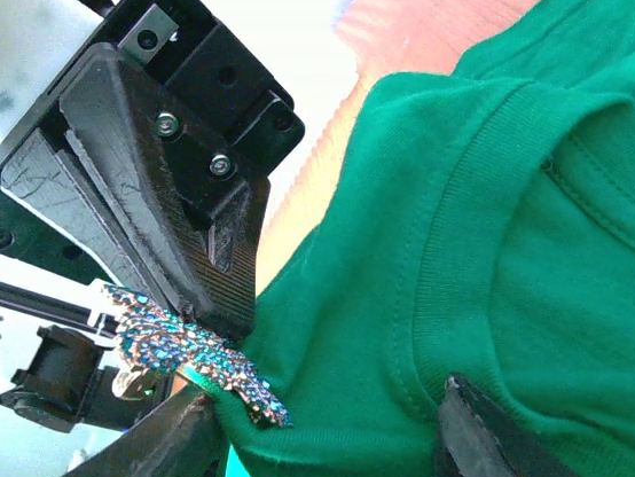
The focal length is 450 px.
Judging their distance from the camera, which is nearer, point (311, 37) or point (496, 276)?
point (496, 276)

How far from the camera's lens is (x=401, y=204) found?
0.119 meters

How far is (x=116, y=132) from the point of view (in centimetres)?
11.1

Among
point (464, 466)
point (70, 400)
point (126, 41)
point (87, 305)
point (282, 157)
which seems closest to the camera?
point (464, 466)

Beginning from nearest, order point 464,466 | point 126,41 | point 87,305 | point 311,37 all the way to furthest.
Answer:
point 464,466 < point 126,41 < point 311,37 < point 87,305

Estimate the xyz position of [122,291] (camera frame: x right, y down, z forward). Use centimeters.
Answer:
(-3.8, 1.0, 8.8)

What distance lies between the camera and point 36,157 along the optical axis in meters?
0.121

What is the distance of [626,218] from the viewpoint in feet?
0.343

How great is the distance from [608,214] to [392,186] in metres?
0.054

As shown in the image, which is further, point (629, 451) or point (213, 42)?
point (213, 42)

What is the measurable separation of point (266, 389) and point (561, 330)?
7.0 centimetres

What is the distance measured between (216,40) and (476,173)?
0.093 metres

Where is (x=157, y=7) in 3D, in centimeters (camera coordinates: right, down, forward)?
(-4.9, -7.0, 13.6)

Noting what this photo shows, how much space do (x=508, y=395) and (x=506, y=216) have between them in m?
0.044

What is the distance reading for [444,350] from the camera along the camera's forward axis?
0.342 feet

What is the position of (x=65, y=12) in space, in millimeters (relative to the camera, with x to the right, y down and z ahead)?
(-74, -67, 133)

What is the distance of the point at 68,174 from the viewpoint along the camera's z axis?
0.378ft

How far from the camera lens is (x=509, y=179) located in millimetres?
114

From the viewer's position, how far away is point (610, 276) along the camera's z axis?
0.104 meters

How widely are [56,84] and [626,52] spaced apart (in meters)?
0.171

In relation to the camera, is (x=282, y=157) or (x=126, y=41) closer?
(x=126, y=41)

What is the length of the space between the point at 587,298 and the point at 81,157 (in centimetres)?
12.9

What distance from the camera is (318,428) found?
0.313 feet
